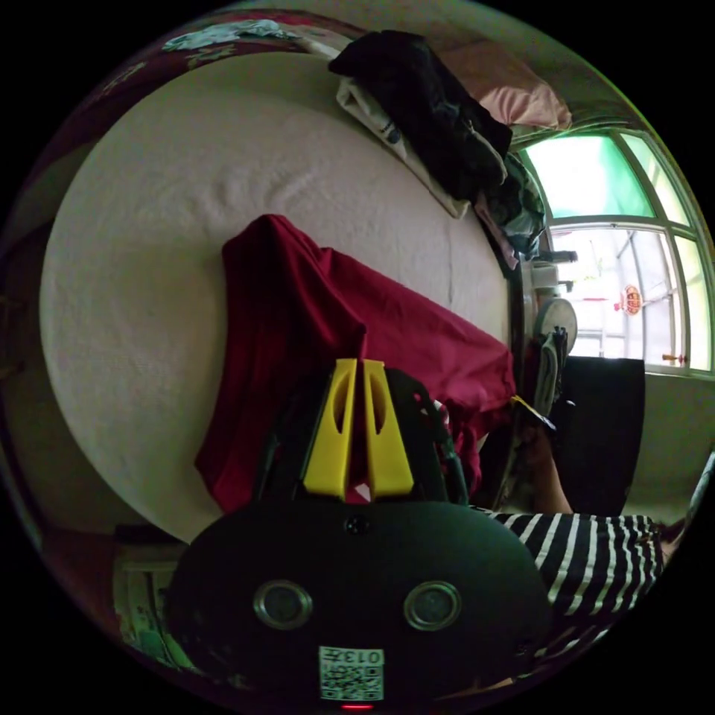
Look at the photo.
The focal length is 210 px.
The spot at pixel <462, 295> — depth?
about 41.7 cm
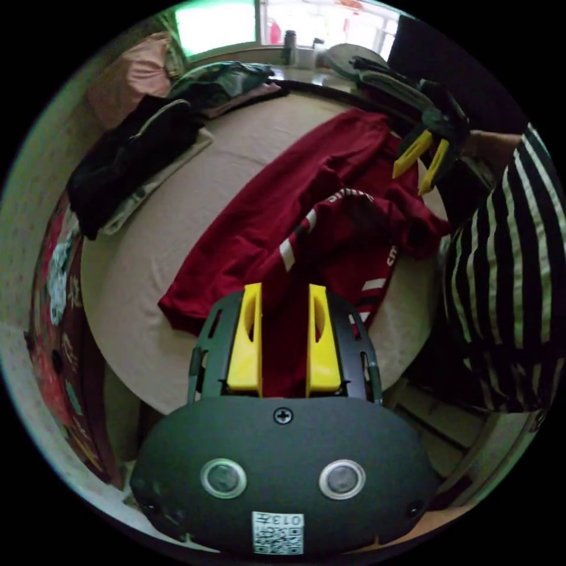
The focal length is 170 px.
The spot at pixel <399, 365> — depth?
about 24.3 cm
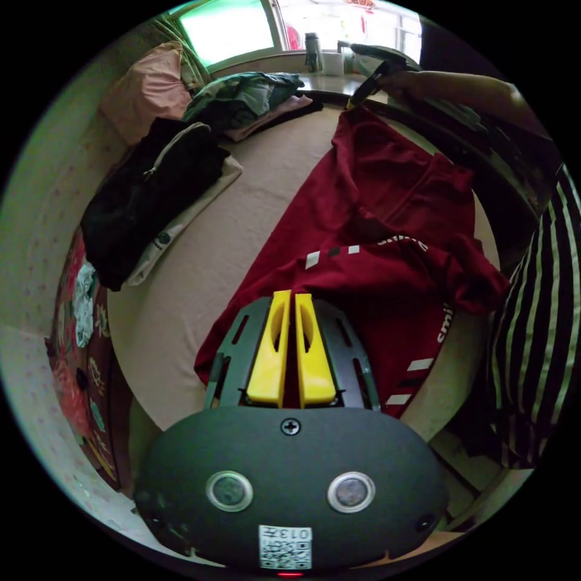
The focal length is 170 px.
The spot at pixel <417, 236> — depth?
about 25.0 cm
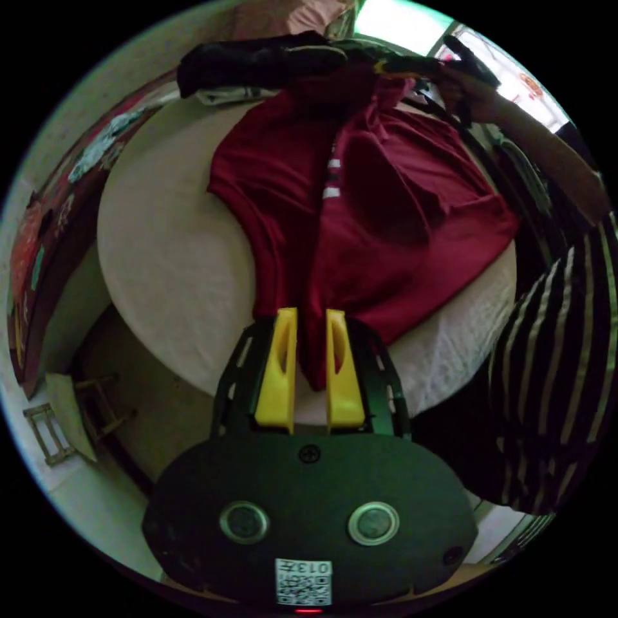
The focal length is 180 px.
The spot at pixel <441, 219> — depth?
about 23.7 cm
